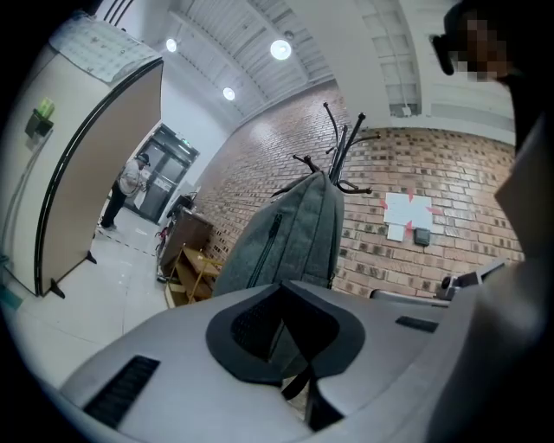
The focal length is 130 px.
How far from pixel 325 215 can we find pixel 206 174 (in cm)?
448.0

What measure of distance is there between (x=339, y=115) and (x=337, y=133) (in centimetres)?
141.4

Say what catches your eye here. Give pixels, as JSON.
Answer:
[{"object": "person", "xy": [130, 187]}]

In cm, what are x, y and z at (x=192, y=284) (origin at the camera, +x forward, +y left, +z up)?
(114.4, 90.4, -67.0)

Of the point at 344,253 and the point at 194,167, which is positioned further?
the point at 194,167

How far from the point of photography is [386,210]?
2.144 feet

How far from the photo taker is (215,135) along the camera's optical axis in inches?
153.55

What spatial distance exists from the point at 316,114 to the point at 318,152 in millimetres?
1018

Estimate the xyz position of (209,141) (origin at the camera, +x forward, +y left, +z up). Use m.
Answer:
(3.794, 2.413, 2.738)

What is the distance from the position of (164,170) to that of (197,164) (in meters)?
1.08

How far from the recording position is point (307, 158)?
0.36 m

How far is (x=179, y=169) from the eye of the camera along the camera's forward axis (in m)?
3.46

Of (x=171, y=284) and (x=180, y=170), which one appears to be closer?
(x=171, y=284)

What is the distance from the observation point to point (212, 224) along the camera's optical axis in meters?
1.84

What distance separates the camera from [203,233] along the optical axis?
164.0 centimetres

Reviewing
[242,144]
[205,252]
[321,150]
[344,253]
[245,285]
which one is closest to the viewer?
[245,285]

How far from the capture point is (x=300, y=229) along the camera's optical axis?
0.20 m

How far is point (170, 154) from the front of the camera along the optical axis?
311.5cm
